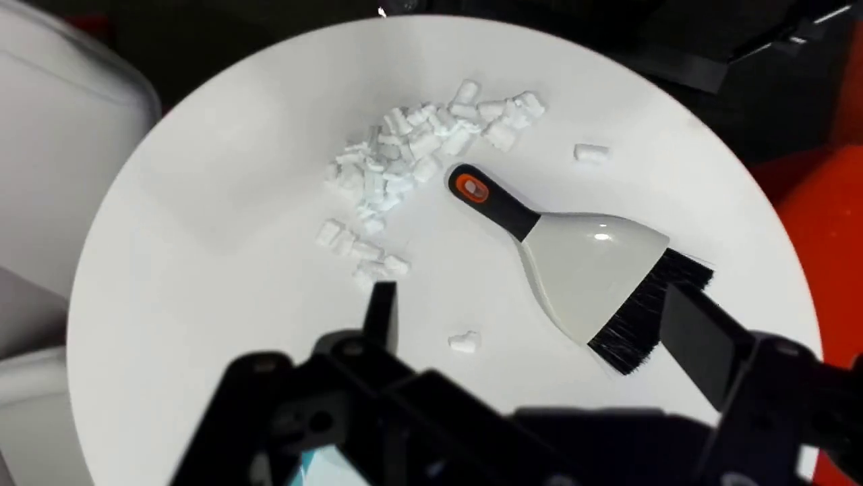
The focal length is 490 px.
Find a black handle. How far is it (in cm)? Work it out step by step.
Position in the image: (474, 187)
Opposite edges: (452, 171), (531, 229)
Size in the image = √((531 − 452)² + (229 − 171)²) = 98 px
Real size ≈ 10.3 cm
Depth = focal length × real size / size in the image = 490 × 10.3 / 98 = 51.5 cm
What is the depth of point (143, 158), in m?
0.568
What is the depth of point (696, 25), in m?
1.173
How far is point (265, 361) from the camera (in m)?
0.107
